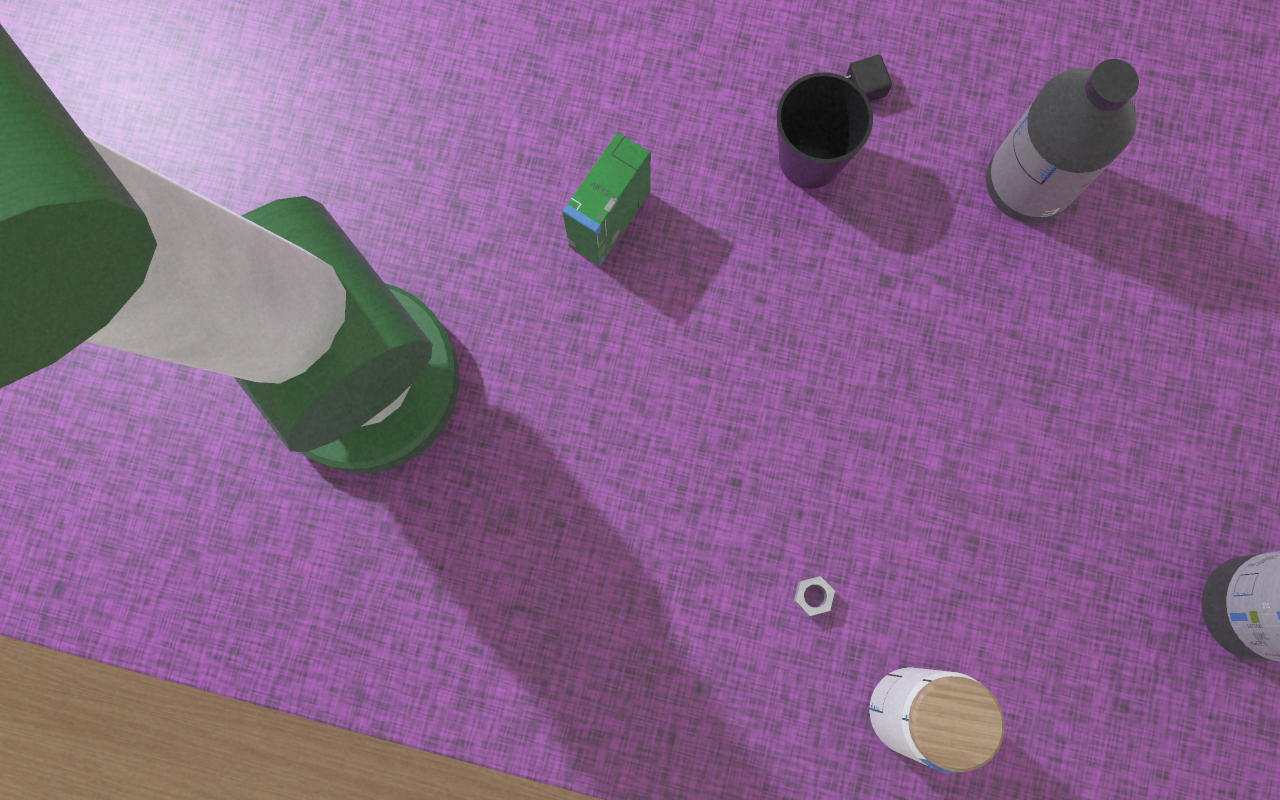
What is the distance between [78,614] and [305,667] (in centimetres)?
17.3

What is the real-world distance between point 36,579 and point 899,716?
0.628 meters

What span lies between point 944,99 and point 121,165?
0.678 metres

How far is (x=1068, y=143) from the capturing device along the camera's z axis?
2.755ft

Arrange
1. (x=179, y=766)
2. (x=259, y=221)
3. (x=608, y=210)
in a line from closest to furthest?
(x=259, y=221), (x=608, y=210), (x=179, y=766)

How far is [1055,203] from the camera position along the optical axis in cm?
92.5

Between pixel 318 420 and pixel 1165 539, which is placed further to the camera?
pixel 1165 539

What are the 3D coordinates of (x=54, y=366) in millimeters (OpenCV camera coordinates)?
(-446, -26, 950)

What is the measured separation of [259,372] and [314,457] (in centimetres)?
22.9

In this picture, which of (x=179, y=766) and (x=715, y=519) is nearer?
(x=715, y=519)

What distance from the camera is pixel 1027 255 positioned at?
0.964 meters

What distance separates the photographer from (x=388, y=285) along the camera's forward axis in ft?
3.042

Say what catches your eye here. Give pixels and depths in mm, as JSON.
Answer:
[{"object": "cup", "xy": [821, 127], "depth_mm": 971}, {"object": "jar", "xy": [937, 718], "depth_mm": 763}]

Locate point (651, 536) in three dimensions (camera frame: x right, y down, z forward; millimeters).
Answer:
(9, 101, 924)

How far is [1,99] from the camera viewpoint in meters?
0.408

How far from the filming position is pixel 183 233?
21.21 inches

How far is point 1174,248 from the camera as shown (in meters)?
0.965

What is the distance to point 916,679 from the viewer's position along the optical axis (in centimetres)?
80.3
